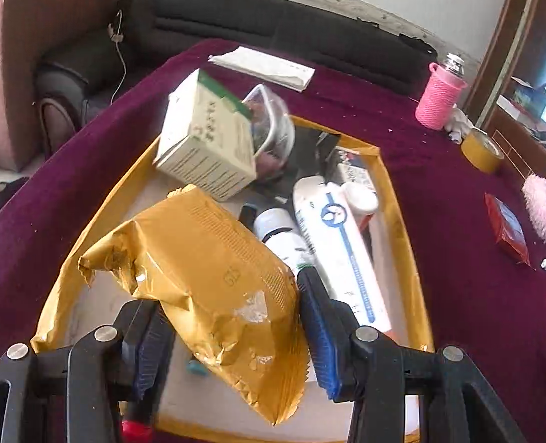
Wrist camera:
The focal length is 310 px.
Q1. Would point (89, 167) be farther from the viewpoint than point (362, 350)?
A1. yes

Q2. How far off is point (350, 166) from whoever took this picture? Reply in plain English.
A2. About 30.0 centimeters.

Q3. I want to know how far point (371, 43) is from the camera. Reply in plain English.
A3. It's roughly 135.7 centimeters from the lens.

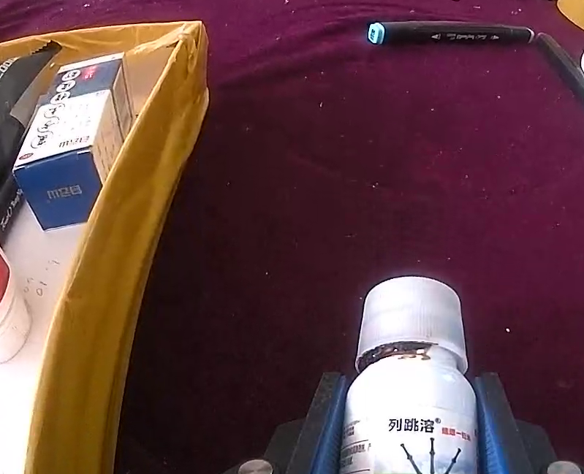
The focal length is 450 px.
Q4. Would point (112, 372) be farther from the viewpoint than point (443, 101)?
A4. no

Q5. How far off is point (243, 165) from whoever took this picture? Reply in plain English.
A5. About 18.8 centimeters.

Q6. I want to know how far point (214, 339) is from the camera. Reply in plain English.
A6. It's roughly 13.6 centimeters from the lens.

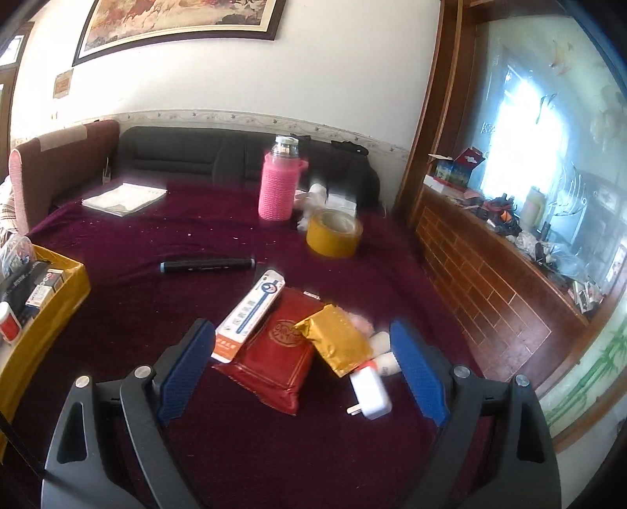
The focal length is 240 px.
Q7. Would point (395, 450) be farther from the viewpoint than point (132, 121)?
A7. no

Q8. How far off is point (274, 217) from whoever took this picture? Reply in plain English.
A8. About 51.8 centimeters.

Q9. I want to know how far point (340, 394) is from the camera. Reply in plain English.
A9. It's roughly 21.6 centimeters from the lens.

